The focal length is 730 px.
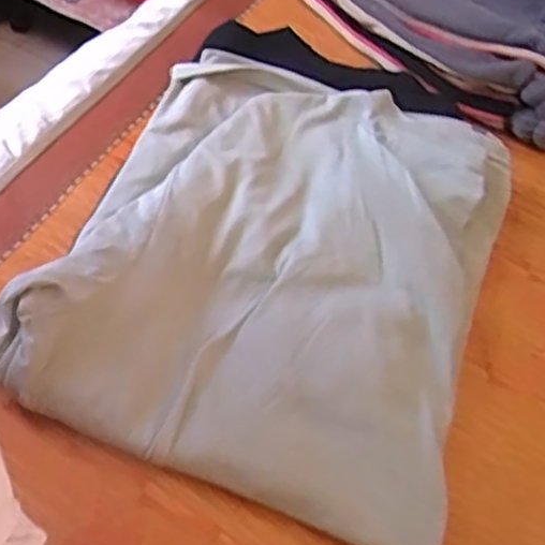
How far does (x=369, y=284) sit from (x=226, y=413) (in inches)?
5.07

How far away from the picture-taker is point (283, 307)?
0.478m

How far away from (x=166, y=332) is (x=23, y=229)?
0.137 m

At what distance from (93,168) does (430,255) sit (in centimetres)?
25.5

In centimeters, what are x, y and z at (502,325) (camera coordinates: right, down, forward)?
(15.7, 3.5, 54.2)

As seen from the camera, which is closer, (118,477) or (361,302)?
(118,477)

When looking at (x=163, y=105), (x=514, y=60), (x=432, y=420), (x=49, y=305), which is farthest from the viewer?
(x=514, y=60)

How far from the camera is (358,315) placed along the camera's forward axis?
48.1cm

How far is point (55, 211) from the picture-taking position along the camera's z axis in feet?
1.691

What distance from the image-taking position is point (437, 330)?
48.9cm

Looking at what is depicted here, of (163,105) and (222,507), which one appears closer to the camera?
(222,507)

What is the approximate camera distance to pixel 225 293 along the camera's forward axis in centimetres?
48.1

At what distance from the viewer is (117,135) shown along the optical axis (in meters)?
0.570

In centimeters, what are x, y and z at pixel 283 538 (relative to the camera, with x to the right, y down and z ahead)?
(0.4, 14.8, 42.8)

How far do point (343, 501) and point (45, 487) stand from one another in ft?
0.545

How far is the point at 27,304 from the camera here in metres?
0.409

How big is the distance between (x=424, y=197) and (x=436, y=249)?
0.047m

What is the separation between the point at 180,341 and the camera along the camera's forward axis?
0.458m

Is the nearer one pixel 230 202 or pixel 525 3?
pixel 230 202

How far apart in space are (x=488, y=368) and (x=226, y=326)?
0.587ft

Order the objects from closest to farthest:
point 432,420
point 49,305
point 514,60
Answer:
point 49,305 → point 432,420 → point 514,60

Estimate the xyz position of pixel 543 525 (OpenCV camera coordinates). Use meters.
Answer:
(0.154, 0.145, 0.466)

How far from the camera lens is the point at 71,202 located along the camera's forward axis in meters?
0.527
